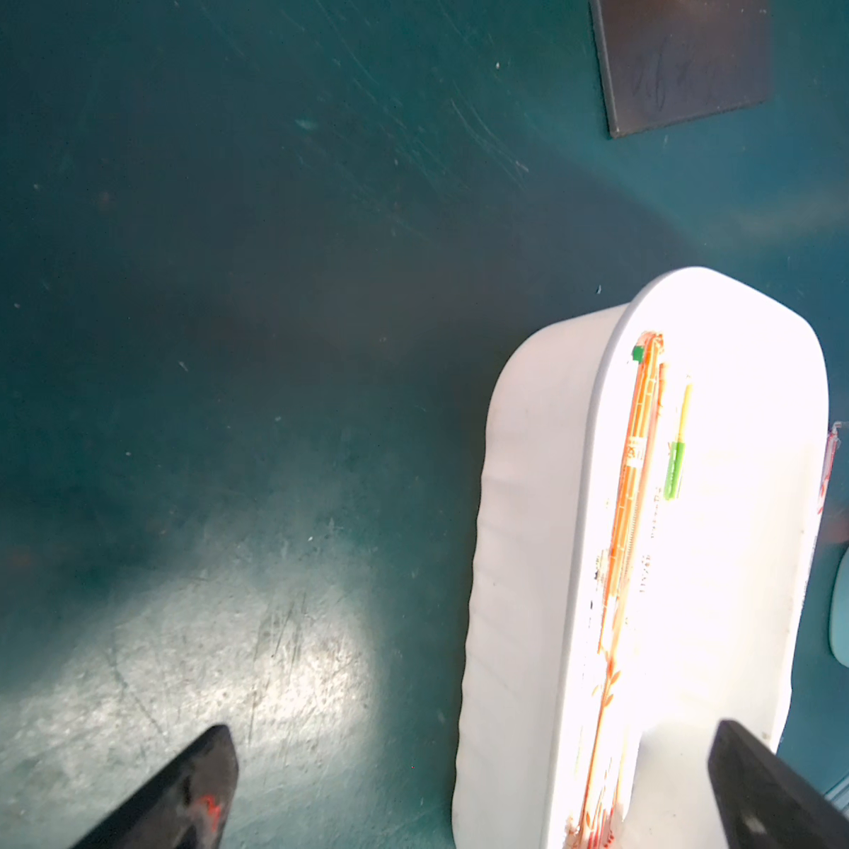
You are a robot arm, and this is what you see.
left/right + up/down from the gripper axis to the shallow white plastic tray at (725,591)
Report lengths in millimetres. 126 to the right and 82 down
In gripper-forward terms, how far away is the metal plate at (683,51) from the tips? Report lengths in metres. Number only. 0.200
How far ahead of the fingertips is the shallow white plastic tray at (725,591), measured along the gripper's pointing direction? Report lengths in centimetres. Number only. 12.0
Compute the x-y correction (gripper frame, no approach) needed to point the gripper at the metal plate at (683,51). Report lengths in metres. 0.092 to the right and 0.139 up
